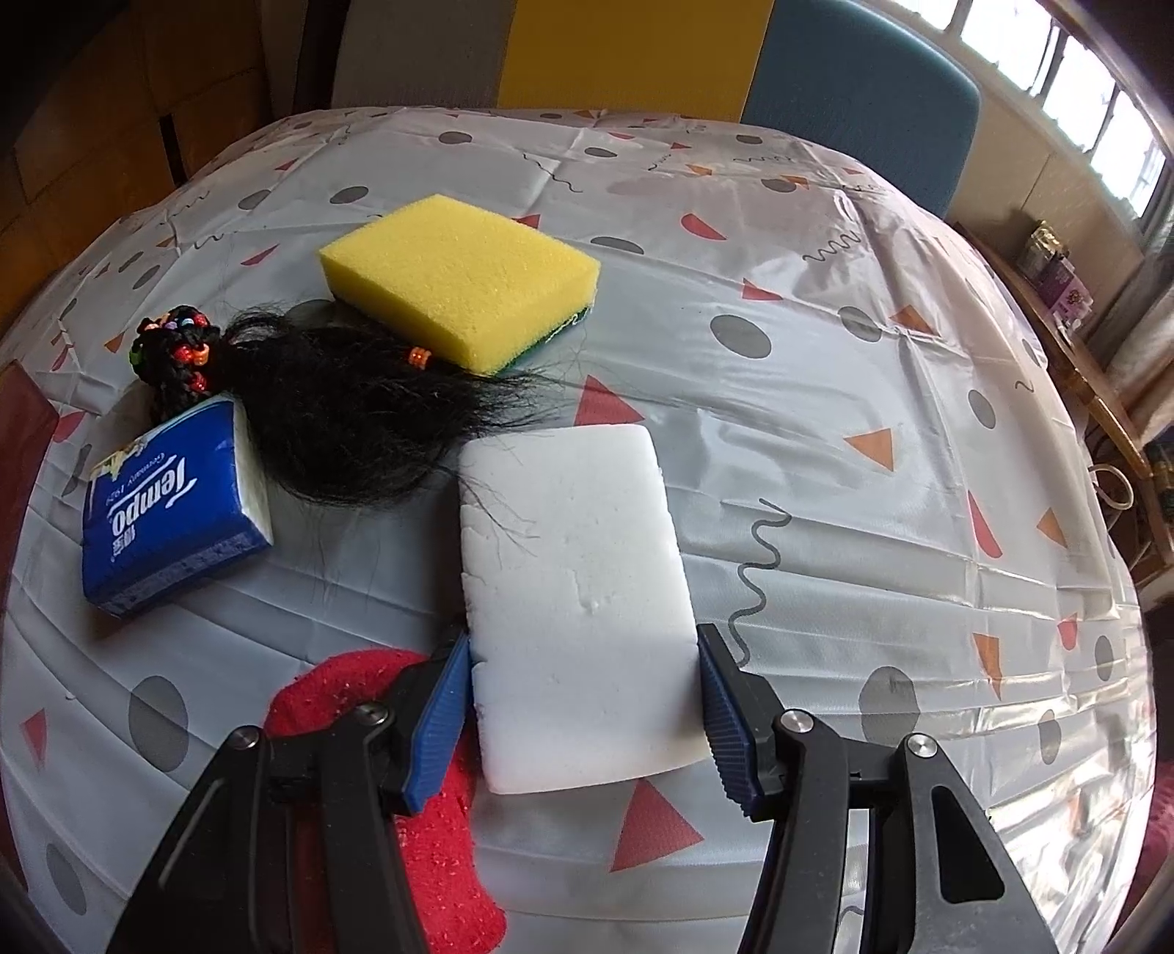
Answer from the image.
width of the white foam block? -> 0.055 m
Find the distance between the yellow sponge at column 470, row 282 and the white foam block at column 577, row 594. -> 0.111 m
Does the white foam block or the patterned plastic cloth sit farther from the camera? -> the patterned plastic cloth
